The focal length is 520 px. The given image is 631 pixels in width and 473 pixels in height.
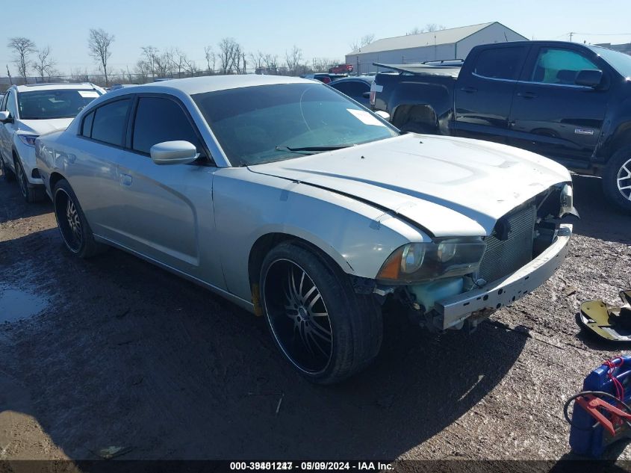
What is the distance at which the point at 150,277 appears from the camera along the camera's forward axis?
4844 millimetres

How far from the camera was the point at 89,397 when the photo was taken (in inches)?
120

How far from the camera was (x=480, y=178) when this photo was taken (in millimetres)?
3055

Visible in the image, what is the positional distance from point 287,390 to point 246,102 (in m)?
2.07

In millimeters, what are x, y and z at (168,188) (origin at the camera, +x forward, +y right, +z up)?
(3684, -1047, 340)

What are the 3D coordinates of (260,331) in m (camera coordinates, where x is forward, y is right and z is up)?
(3.69, -0.39, -0.68)

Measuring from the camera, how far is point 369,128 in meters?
4.17

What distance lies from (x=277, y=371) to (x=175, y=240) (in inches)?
49.4

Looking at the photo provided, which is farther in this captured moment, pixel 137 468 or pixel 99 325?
pixel 99 325

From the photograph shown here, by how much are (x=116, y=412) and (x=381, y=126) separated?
114 inches

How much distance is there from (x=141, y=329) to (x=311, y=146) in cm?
184

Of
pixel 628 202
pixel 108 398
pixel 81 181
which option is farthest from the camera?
pixel 628 202

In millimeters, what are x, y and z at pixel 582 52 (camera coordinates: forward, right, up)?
(6273, 3240, 2226)

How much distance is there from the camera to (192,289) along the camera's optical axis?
447cm

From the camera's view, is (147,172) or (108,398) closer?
(108,398)

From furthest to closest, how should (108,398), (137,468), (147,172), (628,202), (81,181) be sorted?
(628,202) → (81,181) → (147,172) → (108,398) → (137,468)

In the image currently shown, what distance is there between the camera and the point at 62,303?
4434 millimetres

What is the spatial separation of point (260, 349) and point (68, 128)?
351 cm

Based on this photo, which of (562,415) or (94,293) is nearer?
(562,415)

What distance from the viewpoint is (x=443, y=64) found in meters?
10.8

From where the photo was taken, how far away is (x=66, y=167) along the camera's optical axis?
16.7 ft

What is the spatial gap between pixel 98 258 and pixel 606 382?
15.6 feet

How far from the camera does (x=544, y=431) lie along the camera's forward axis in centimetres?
252
